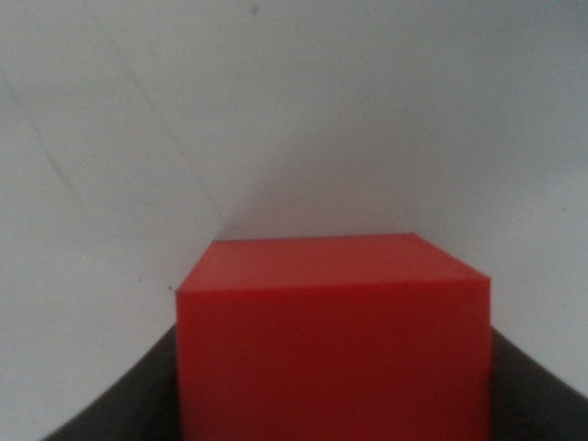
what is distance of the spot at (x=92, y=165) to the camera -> 0.130 m
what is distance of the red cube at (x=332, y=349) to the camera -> 0.091 m
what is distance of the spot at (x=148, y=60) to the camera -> 0.128 m
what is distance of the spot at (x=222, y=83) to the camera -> 0.130 m
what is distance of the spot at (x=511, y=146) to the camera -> 0.137 m
